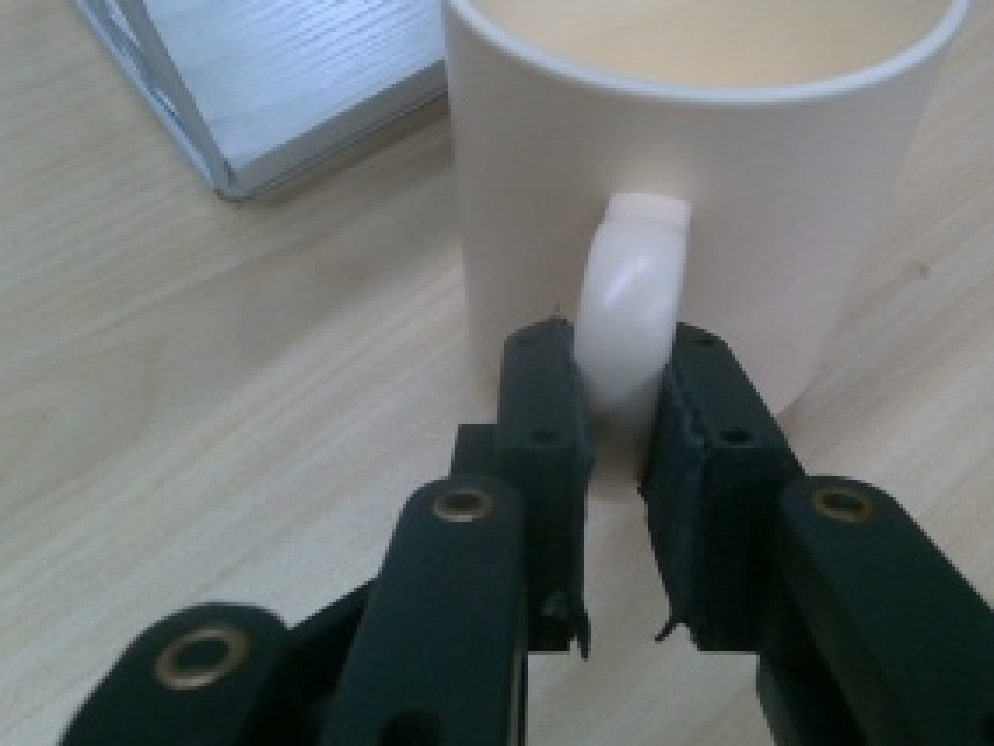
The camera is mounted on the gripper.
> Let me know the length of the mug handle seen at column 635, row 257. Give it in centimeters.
3.4 centimeters.
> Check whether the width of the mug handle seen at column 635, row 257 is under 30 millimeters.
yes
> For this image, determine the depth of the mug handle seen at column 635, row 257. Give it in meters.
0.091 meters.
